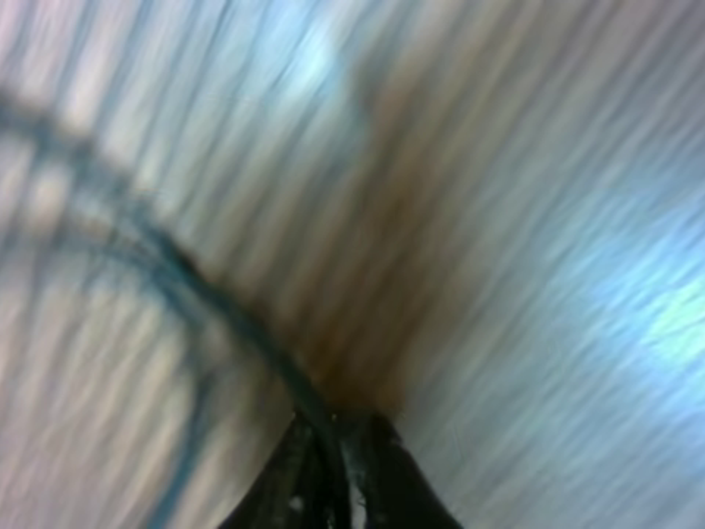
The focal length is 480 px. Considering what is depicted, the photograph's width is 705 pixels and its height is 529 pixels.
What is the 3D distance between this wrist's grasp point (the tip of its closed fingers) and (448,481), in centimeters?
2.2

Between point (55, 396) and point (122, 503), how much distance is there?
0.030 m

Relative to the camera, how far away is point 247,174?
0.082 m

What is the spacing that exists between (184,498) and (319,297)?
0.198ft

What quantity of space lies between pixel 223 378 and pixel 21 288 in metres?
0.044

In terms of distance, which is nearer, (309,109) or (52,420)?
(309,109)

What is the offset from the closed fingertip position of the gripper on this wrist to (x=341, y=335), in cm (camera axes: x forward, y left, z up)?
(-0.5, 0.2, 2.1)

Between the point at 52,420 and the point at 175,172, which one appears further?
the point at 52,420

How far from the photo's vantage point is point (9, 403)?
0.345 feet

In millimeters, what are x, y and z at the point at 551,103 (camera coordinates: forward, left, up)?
(73, -31, 25)

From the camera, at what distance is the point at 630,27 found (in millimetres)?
68

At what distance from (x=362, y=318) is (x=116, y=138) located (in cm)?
5.4

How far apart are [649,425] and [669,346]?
0.017 m

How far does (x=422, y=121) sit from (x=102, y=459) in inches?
3.94

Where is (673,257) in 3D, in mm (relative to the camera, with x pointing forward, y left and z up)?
(78, -53, 1)

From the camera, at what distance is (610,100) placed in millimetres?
72

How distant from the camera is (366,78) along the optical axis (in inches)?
2.95

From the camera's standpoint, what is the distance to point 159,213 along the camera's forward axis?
0.086m

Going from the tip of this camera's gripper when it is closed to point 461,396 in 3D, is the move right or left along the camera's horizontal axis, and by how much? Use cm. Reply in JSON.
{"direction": "right", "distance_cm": 2.1}

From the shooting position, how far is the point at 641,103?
7.1cm

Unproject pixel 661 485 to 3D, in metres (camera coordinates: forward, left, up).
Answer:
(0.093, -0.061, -0.043)

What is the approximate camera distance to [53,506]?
0.373ft

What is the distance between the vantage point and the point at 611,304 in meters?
0.082

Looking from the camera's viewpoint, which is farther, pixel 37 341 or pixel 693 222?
pixel 37 341
